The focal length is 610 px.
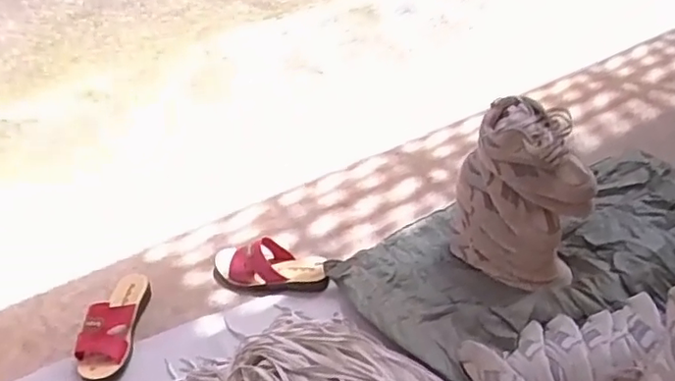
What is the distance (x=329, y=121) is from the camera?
1765 millimetres

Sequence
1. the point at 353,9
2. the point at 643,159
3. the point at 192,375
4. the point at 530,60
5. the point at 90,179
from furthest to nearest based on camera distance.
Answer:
the point at 353,9, the point at 530,60, the point at 90,179, the point at 643,159, the point at 192,375

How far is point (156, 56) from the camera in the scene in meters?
2.093

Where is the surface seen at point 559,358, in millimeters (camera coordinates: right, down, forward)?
(320, 242, 876)

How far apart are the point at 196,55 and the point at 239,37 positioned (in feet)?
0.553

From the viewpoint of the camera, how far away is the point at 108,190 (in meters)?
1.636

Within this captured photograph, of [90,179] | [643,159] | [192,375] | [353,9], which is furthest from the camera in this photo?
[353,9]

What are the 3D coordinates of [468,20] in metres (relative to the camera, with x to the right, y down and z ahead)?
(0.487, -0.633, 2.264)

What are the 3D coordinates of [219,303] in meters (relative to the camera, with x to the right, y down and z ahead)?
(-0.227, 0.218, 1.171)

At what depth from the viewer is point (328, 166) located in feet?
5.374

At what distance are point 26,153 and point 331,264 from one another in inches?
39.36

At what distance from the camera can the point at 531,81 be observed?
1.873m

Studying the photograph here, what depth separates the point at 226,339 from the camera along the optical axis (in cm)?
108.7

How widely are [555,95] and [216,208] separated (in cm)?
100.3

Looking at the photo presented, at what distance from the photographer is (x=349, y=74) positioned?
1.914 m

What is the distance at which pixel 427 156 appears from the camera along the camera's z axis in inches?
59.69

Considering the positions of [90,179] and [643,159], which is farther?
[90,179]

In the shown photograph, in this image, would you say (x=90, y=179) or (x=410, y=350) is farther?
(x=90, y=179)

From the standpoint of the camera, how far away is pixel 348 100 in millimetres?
1820

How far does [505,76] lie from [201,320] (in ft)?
4.130

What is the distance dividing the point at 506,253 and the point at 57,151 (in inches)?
48.76

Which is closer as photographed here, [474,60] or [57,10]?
[474,60]

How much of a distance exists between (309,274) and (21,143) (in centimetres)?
102.3
